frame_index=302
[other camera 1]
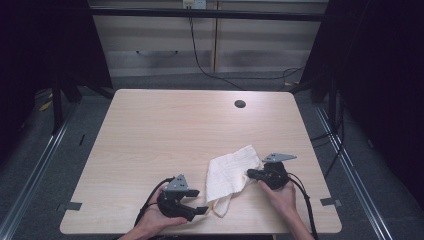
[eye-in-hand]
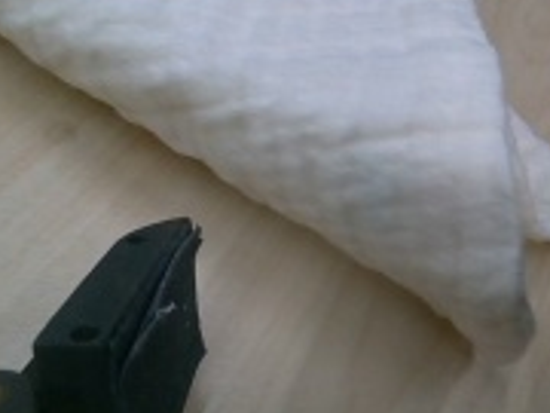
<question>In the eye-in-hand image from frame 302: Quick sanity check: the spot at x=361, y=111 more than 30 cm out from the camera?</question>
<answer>no</answer>
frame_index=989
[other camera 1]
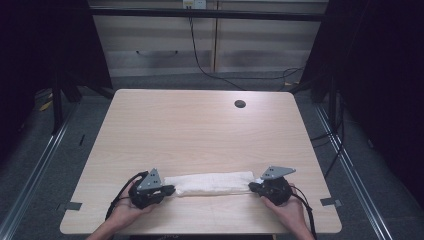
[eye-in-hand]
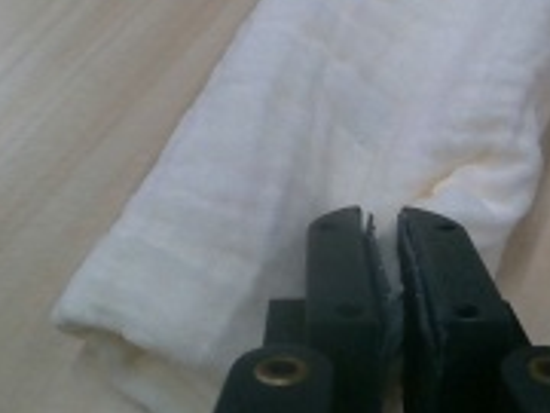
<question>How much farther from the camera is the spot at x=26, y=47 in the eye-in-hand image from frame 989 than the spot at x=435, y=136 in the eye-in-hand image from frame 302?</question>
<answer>4.6 cm</answer>
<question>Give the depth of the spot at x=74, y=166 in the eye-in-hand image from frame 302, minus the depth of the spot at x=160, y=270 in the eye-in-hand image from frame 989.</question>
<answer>4.1 cm</answer>
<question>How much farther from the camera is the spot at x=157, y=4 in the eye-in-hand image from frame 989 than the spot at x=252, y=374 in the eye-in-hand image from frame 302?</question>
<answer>4.8 cm</answer>
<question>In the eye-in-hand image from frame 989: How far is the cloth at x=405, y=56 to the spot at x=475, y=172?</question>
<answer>~3.7 cm</answer>
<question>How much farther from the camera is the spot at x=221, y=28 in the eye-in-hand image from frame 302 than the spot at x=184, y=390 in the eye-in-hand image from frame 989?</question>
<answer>4.3 cm</answer>
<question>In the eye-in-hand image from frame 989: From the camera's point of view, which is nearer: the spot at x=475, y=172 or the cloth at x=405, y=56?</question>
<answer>the spot at x=475, y=172</answer>
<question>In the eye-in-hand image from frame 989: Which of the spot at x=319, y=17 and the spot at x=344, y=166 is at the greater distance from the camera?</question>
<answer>the spot at x=319, y=17</answer>
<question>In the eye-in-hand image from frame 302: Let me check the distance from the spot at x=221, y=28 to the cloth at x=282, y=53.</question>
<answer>~1.4 cm</answer>
